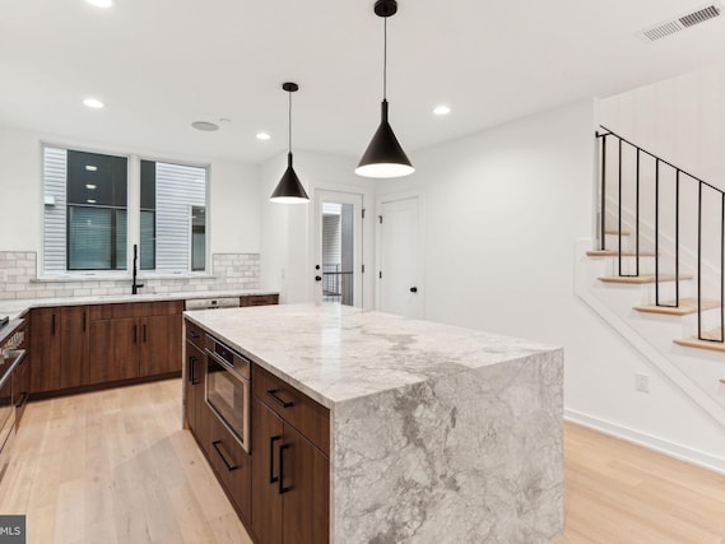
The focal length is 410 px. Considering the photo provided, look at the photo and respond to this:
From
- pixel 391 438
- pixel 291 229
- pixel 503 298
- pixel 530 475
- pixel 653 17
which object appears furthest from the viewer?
pixel 291 229

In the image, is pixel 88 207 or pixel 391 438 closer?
pixel 391 438

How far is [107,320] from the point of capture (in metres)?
3.87

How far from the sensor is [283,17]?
2.18 meters

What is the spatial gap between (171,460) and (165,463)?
0.14 ft

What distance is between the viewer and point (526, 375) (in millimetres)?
1700

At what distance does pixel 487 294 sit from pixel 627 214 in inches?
57.5

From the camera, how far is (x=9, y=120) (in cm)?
369

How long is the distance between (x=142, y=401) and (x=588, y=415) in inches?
151

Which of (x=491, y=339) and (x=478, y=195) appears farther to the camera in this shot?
(x=478, y=195)

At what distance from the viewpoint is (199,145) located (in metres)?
4.56

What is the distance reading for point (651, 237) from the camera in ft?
12.4

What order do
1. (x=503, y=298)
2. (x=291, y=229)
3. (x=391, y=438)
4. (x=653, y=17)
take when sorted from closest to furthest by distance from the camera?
(x=391, y=438) < (x=653, y=17) < (x=503, y=298) < (x=291, y=229)

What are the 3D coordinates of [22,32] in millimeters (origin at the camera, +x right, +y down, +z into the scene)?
(-1964, -1383, 2264)

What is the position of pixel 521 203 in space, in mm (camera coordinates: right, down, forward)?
(1459, -633, 3807)

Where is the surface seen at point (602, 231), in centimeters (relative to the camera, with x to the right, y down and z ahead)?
(192, -33, 335)

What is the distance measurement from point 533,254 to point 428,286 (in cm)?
135

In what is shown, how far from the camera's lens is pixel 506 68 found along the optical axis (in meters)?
2.79

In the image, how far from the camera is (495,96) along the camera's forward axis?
3.26m

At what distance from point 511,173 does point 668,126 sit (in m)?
1.32

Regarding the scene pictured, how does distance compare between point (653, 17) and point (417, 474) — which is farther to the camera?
point (653, 17)

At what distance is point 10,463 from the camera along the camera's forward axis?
2465 millimetres

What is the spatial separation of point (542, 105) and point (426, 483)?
3.21 metres
